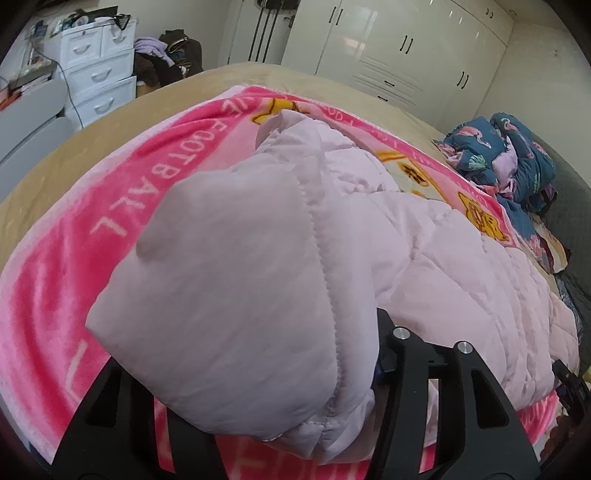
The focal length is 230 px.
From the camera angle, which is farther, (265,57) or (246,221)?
(265,57)

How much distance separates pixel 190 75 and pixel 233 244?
2051mm

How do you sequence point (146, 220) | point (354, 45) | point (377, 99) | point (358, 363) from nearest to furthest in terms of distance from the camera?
1. point (358, 363)
2. point (146, 220)
3. point (377, 99)
4. point (354, 45)

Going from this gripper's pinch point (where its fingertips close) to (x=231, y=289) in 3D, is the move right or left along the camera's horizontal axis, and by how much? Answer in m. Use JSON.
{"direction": "left", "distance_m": 0.017}

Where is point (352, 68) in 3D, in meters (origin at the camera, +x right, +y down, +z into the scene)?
(0.622, -1.800, 1.916)

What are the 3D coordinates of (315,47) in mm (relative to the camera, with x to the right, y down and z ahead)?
(211, -1986, 1793)

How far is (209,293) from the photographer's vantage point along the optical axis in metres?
0.057

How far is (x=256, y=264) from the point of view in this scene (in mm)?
62

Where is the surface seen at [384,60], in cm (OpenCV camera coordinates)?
(95.8, -187.5, 176.2)

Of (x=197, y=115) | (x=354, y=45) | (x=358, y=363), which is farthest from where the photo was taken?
(x=354, y=45)

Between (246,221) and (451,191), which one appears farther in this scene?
(451,191)

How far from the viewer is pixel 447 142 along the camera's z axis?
0.961 metres

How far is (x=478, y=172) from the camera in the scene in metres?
0.710

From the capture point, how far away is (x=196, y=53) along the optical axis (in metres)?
1.366

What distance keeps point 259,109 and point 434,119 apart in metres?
2.674

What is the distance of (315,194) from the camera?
78 mm

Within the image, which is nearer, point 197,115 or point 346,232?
point 346,232

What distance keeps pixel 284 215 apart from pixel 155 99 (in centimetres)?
66.1

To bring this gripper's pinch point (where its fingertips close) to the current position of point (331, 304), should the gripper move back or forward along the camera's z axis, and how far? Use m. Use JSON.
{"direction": "back", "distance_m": 0.066}

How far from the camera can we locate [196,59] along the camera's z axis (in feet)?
4.537

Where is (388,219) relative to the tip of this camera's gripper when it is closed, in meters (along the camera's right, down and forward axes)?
(0.072, -0.047, 0.035)

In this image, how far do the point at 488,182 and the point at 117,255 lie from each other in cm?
114.3

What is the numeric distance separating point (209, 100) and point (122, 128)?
22.5 cm

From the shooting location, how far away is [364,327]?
0.205 feet

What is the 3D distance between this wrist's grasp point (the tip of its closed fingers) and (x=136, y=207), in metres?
0.208

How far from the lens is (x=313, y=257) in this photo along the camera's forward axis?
0.223ft

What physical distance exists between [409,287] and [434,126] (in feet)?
9.707
